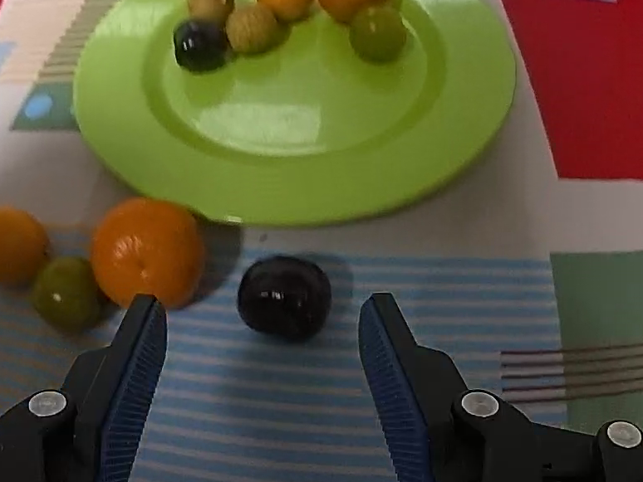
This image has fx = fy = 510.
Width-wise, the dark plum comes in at 0.031 m.
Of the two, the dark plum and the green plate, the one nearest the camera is the dark plum.
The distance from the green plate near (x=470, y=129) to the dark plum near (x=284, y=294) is 0.106 m.
